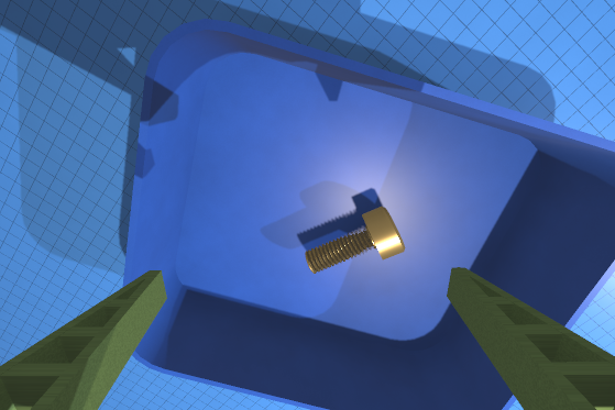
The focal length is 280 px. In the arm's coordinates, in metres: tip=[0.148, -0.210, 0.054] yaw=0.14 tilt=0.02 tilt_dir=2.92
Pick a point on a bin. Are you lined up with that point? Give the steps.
Bin: pixel (308, 180)
Spot straight below the gripper: (307, 182)
Offset right in the picture ≈ 0.001 m
Offset up in the picture ≈ 0.001 m
Picture right, in the arm's axes = (cos(yaw), sin(yaw)) = (cos(0.14), sin(0.14)) = (0.990, 0.140)
Picture up, in the arm's axes = (-sin(yaw), cos(yaw)) = (-0.140, 0.990)
Move = offset right · picture right + offset up · picture up = 0.001 · (0.990, 0.140) + 0.001 · (-0.140, 0.990) = (0.001, 0.001) m
Goal = tip + move = (0.148, -0.210) + (0.001, 0.001) = (0.149, -0.209) m
Length of the move = √(0.001² + 0.001²) = 0.001 m
Lined up (within 0.02 m)? 0.001 < 0.02, so yes
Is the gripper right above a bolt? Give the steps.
Bolt: pixel (359, 242)
Spot straight below the gripper: (307, 182)
Offset right in the picture ≈ 0.040 m
Offset up in the picture ≈ -0.042 m
Picture right, in the arm's axes = (cos(yaw), sin(yaw)) = (cos(0.14), sin(0.14)) = (0.990, 0.140)
Picture up, in the arm's axes = (-sin(yaw), cos(yaw)) = (-0.140, 0.990)
Move = offset right · picture right + offset up · picture up = 0.040 · (0.990, 0.140) + (-0.042) · (-0.140, 0.990) = (0.045, -0.036) m
Goal = tip + move = (0.148, -0.210) + (0.045, -0.036) = (0.193, -0.246) m
Length of the move = √(0.045² + (-0.036)²) = 0.058 m
Lined up (within 0.02 m)? 0.058 ≥ 0.02, so no
